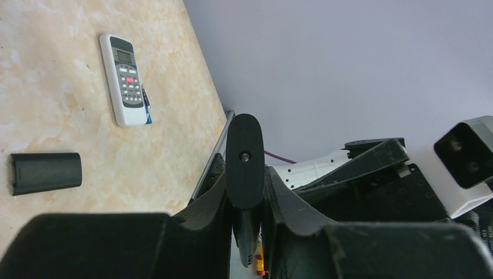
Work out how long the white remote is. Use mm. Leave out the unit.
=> 133
